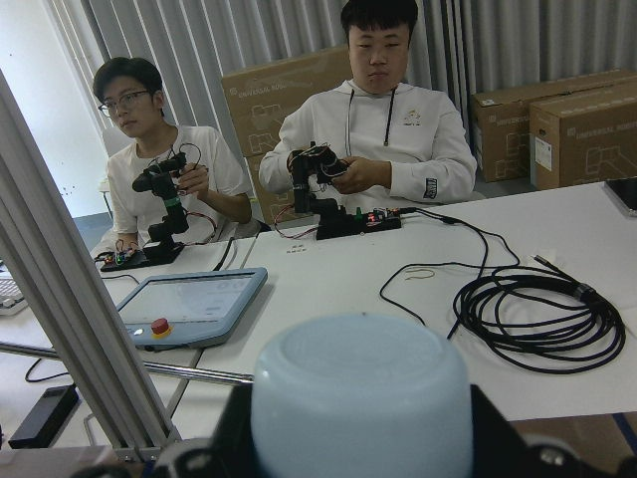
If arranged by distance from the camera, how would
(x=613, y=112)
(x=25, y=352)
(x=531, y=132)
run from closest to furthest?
1. (x=25, y=352)
2. (x=613, y=112)
3. (x=531, y=132)

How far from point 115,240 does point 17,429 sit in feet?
3.075

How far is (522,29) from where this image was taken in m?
2.734

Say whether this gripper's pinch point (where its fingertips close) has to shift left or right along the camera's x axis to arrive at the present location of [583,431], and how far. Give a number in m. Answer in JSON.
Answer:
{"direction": "right", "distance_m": 0.233}

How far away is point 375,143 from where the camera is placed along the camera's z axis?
51.82 inches

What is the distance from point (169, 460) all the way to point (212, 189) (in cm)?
136.3

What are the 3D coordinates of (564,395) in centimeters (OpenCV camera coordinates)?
(29.3, 19.4, 55.8)

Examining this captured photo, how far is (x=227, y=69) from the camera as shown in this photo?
9.909ft

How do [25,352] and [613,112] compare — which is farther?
[613,112]

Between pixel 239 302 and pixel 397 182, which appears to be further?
pixel 397 182

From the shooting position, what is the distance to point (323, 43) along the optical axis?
114.40 inches

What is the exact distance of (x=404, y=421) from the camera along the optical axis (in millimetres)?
109

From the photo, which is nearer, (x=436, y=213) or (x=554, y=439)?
(x=554, y=439)

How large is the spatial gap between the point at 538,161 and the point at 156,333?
236.3 centimetres

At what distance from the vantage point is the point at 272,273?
38.01 inches

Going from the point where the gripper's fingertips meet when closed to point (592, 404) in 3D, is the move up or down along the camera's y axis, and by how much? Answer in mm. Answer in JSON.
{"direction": "down", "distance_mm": 138}

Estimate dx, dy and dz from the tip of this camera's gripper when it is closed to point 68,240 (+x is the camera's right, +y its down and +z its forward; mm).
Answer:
(-228, -56, 230)

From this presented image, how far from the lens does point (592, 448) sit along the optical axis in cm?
41.4

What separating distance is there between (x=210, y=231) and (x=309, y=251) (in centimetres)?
40.9

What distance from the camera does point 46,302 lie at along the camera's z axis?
407 millimetres

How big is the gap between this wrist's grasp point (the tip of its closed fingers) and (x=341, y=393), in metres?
0.054

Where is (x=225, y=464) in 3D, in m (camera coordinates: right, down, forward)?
(-0.023, 0.054, 0.109)

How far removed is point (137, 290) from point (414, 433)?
94.7 cm

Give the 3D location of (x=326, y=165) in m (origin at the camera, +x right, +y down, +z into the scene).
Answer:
(0.007, -0.170, 1.113)

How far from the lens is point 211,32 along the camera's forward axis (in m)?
2.934

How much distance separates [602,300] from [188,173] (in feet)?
3.142

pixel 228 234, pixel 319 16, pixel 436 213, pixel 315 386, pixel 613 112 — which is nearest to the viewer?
pixel 315 386
